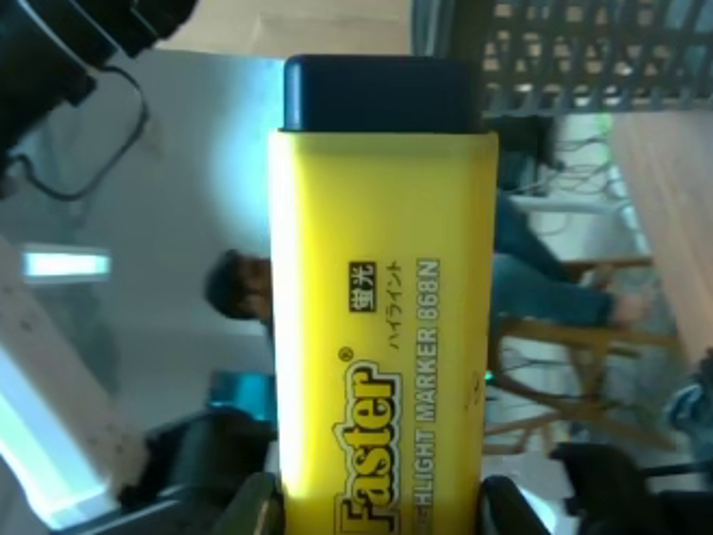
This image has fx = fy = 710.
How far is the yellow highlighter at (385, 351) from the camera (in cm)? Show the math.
Actual size ≈ 2.4 cm
Endpoints: (276, 351), (484, 351)
Size in pixels = 484 − 276 = 208 px
Distance = focal length × actual size / size in pixels = 710 × 2.4 / 208 = 8.2 cm
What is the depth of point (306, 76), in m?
0.08
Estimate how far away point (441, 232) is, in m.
0.08
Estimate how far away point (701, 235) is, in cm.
62.7
